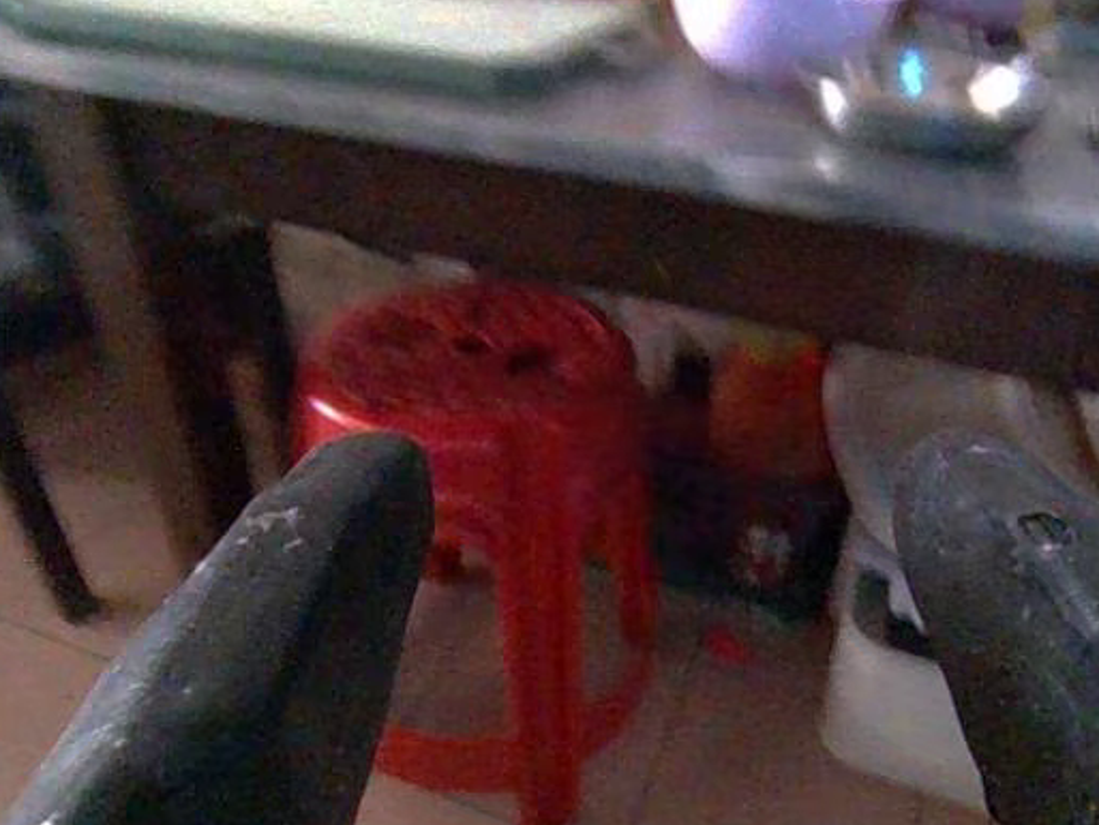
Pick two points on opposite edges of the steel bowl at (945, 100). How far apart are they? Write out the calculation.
True size ≈ 12.6 cm
Edge pixels: (808, 84), (1044, 112)
Size in the image = √((1044 − 808)² + (112 − 84)²) = 238 px
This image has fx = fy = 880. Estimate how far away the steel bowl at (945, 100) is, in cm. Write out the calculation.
Depth = focal length × true size / size in the image = 880 × 12.6 / 238 = 46.6 cm
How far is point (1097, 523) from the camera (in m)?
0.077
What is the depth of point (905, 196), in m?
0.406
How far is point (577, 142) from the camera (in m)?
0.440
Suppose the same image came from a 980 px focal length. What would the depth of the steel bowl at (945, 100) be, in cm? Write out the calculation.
Depth = focal length × true size / size in the image = 980 × 12.6 / 238 = 51.9 cm
